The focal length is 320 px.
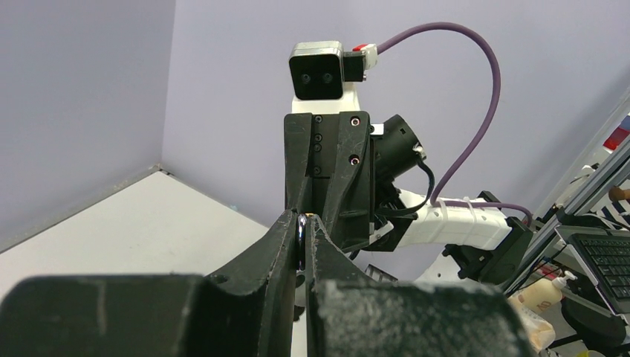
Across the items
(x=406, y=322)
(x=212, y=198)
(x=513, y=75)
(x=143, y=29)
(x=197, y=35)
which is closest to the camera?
(x=406, y=322)

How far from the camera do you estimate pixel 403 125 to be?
1.016 ft

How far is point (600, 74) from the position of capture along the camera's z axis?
0.62 m

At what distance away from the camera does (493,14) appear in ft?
2.07

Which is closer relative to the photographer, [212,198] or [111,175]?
[111,175]

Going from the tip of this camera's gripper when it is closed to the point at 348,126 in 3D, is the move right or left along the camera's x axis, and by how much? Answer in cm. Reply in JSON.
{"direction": "right", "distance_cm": 3.0}

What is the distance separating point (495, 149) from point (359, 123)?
635 millimetres

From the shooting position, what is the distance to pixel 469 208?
43.6 cm

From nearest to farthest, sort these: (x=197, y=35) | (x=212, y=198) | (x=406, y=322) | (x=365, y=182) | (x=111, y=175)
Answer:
(x=406, y=322) → (x=365, y=182) → (x=197, y=35) → (x=111, y=175) → (x=212, y=198)

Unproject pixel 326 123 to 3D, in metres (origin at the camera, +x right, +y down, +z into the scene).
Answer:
(0.010, -0.045, 0.245)

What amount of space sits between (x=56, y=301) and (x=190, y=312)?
0.043ft

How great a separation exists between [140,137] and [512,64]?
0.94 meters

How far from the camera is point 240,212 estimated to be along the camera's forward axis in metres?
1.02

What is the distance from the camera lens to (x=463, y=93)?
0.70 meters

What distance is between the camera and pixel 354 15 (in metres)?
0.69

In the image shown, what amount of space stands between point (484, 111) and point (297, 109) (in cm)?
60.0

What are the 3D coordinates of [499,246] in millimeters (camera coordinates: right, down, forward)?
(264, 90, 452)

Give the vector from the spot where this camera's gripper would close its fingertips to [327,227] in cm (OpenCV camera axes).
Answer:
(1.3, 1.0, 4.2)

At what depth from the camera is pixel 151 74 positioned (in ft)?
2.74

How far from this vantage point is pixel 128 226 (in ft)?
2.58

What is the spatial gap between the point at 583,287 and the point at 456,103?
3.326 ft

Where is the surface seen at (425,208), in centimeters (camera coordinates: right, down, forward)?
(14.0, 3.2, 40.1)

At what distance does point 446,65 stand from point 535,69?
0.17 meters

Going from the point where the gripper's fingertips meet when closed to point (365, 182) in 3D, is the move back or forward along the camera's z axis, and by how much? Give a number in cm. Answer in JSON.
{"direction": "forward", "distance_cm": 8.2}

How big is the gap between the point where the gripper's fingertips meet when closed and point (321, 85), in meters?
0.14

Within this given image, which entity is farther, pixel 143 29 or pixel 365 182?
pixel 143 29
